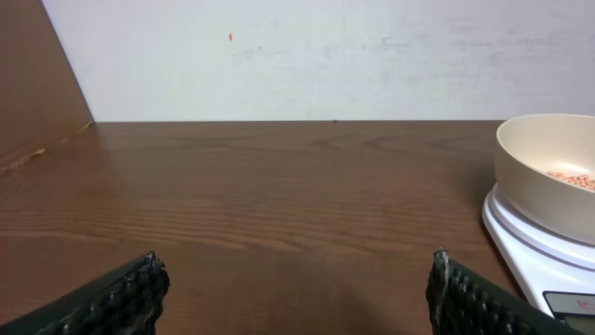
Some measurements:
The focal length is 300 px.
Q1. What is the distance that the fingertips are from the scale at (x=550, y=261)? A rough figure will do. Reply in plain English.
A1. The scale lies roughly 284 millimetres from the fingertips.

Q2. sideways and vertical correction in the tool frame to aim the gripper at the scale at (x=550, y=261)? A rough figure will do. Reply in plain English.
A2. Shift 222 millimetres to the right and 118 millimetres down.

